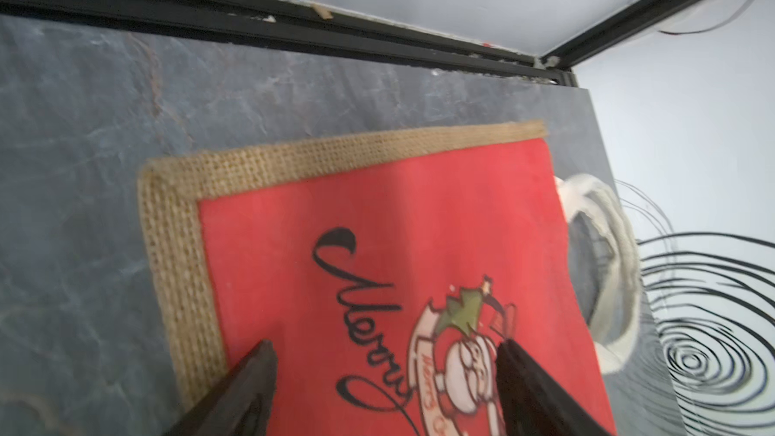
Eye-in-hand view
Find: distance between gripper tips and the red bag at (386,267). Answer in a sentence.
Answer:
The red bag at (386,267) lies roughly 42 millimetres from the fingertips.
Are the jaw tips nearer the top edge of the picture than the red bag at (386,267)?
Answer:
No.
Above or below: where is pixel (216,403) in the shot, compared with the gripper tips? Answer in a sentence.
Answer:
Pixel (216,403) appears below the gripper tips in the shot.
